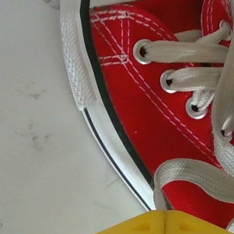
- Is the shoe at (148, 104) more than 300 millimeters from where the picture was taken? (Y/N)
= N.
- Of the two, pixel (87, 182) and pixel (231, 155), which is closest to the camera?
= pixel (231, 155)
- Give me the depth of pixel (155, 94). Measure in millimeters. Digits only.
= 127
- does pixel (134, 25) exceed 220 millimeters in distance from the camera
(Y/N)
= N.
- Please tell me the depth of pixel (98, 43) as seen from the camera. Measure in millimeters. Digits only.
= 123
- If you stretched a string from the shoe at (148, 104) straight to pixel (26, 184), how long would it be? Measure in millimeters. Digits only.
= 62
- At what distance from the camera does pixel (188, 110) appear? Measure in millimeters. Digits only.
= 128
